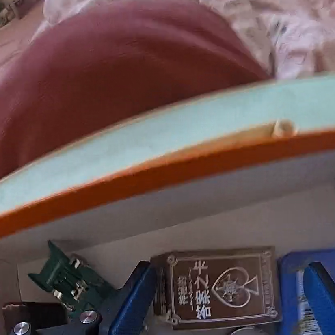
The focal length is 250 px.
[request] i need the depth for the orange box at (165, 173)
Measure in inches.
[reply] 4.0 inches.
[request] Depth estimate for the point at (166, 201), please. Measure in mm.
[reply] Looks like 119 millimetres.
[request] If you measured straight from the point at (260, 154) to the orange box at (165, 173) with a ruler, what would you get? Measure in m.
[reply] It's about 0.040 metres.
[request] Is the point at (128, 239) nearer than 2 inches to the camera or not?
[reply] No.
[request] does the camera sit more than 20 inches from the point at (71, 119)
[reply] No.
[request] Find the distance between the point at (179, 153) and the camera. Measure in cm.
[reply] Roughly 16.7 centimetres from the viewpoint.
